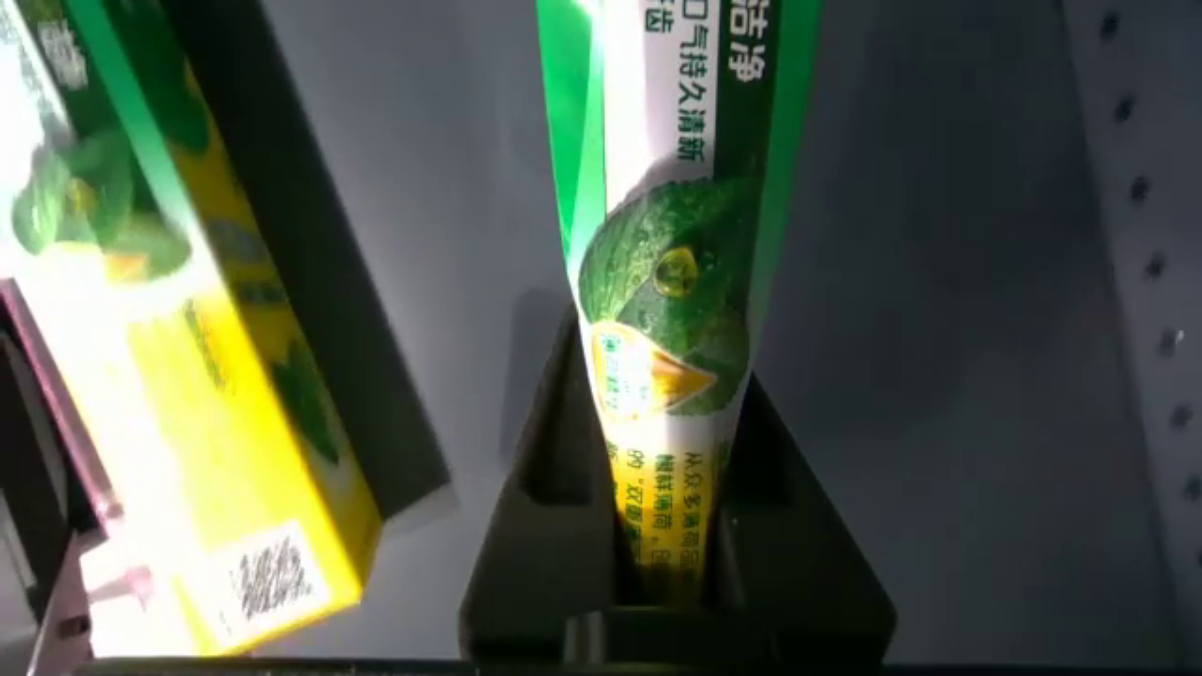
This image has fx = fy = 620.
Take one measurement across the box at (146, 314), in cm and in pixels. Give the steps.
Real size: about 4.8 cm
Endpoints: (51, 355), (270, 262)
Apparent size = sqrt((270 - 51)^2 + (355 - 262)^2) = 238 px
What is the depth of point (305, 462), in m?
0.124
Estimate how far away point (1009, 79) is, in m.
0.185
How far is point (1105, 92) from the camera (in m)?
0.186
